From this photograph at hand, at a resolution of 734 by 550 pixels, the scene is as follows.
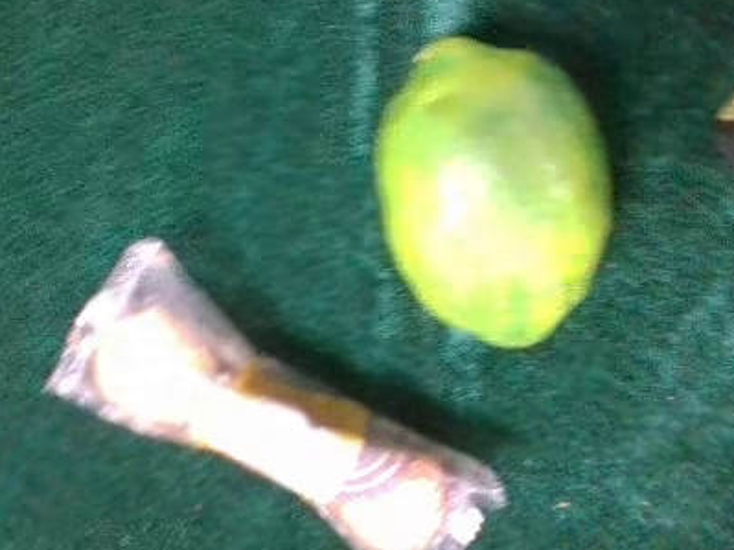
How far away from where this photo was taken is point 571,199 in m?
0.298

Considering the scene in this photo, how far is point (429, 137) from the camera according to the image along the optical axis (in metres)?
0.298

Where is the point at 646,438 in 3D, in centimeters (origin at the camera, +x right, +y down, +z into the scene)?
(9.0, 5.3, 36.5)

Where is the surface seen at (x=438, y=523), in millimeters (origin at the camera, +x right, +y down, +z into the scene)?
(22, 75, 338)

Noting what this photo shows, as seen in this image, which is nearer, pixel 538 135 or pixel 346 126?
pixel 538 135

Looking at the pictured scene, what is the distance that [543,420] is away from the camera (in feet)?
1.193

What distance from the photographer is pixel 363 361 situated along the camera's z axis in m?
0.358

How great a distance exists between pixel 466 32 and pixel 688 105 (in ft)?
0.240

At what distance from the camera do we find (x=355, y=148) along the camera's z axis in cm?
34.8

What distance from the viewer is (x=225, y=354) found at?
1.086 feet

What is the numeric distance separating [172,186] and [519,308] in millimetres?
116

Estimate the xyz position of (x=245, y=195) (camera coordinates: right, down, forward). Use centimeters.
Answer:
(-3.8, -2.5, 34.8)

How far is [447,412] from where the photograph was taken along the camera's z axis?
0.362m

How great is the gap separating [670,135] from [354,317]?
0.114m

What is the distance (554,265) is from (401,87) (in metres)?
0.082

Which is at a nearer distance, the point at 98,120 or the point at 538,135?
the point at 538,135

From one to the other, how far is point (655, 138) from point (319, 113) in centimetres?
10.6

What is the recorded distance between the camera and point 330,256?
352 mm

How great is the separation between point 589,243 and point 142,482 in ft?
0.530

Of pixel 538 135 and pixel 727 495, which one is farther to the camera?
pixel 727 495

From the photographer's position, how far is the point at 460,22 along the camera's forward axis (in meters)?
0.346
